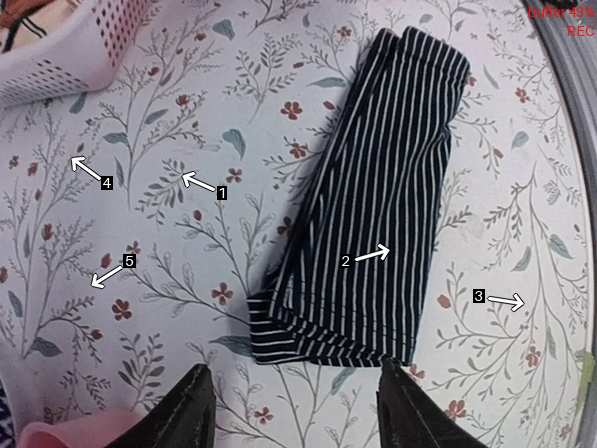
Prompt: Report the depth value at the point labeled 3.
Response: Around 194 mm

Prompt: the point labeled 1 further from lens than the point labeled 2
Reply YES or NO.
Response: YES

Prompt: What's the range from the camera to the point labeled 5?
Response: Around 205 mm

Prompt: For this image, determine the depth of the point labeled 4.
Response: Around 234 mm

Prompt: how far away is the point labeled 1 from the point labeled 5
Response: Around 109 mm

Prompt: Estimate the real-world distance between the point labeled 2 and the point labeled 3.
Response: Around 123 mm

